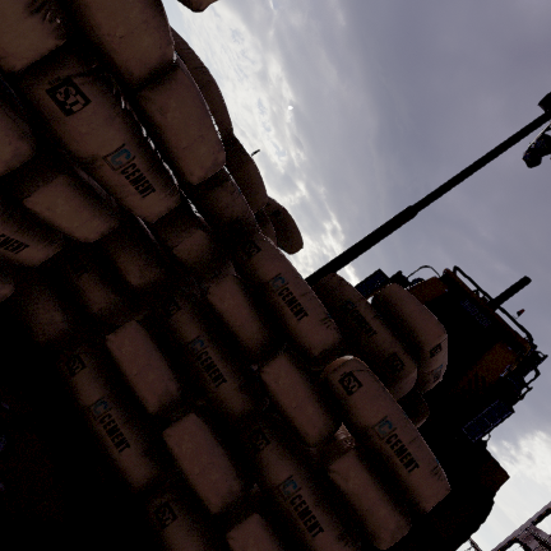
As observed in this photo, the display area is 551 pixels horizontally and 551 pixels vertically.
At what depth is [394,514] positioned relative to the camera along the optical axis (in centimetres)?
136

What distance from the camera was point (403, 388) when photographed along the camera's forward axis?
169cm

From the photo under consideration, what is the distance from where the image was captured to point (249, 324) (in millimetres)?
1597

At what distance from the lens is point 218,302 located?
1.63m

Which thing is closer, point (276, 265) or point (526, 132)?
point (276, 265)

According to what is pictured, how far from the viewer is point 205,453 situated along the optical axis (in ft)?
4.66

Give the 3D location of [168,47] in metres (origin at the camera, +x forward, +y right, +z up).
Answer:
(1.03, -0.25, 0.54)

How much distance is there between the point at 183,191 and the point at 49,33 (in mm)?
847

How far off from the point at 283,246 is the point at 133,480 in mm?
2185

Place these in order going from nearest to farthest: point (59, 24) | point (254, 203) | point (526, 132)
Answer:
point (59, 24) < point (254, 203) < point (526, 132)

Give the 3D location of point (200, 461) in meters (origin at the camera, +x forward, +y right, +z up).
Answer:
(1.41, -0.26, -0.65)

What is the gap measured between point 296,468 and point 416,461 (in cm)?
43

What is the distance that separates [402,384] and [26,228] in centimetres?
144

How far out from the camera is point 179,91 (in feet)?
3.69

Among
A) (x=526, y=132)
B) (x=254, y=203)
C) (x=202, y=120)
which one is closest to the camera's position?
(x=202, y=120)

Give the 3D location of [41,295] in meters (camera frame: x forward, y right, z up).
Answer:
(1.61, -0.88, -0.08)

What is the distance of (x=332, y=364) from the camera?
1.61 meters

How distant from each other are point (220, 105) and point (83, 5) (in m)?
1.10

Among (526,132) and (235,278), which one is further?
(526,132)

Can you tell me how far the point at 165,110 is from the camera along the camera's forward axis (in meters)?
1.14

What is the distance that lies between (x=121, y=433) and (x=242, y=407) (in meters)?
0.44

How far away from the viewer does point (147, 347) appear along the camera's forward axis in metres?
1.55

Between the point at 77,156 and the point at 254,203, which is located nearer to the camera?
the point at 77,156
